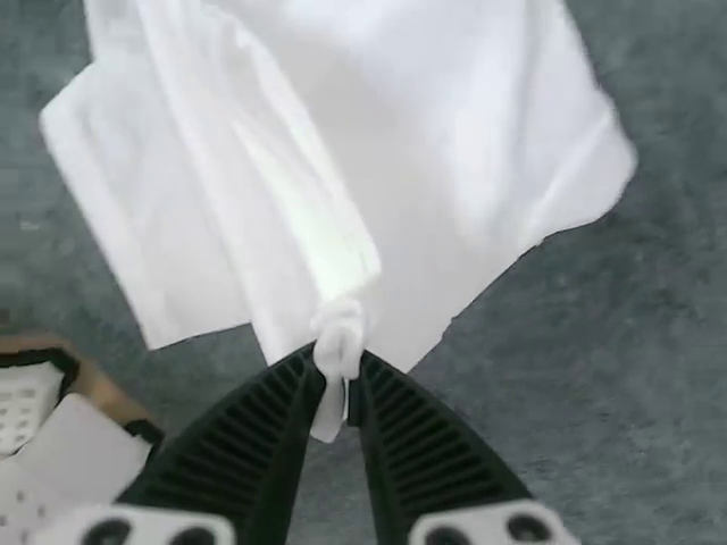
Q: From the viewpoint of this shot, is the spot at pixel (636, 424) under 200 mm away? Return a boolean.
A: False
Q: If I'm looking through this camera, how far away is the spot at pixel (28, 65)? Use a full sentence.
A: The range from the camera to the spot at pixel (28, 65) is 193 mm.
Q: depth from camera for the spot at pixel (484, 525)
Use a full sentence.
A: The distance from the camera to the spot at pixel (484, 525) is 74 mm.
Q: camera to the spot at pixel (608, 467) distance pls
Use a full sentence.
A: In camera coordinates, the spot at pixel (608, 467) has a depth of 283 mm.
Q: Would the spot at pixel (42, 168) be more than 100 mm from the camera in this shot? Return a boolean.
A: True
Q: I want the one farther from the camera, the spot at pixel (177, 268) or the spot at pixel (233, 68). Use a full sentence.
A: For the spot at pixel (177, 268) versus the spot at pixel (233, 68), the deeper object is the spot at pixel (177, 268).
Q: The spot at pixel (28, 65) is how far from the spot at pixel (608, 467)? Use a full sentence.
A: distance from the spot at pixel (608, 467) to the spot at pixel (28, 65) is roughly 331 mm
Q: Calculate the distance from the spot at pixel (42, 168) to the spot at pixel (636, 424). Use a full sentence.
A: In the real scene, the spot at pixel (42, 168) and the spot at pixel (636, 424) are separated by 306 mm, point to point.
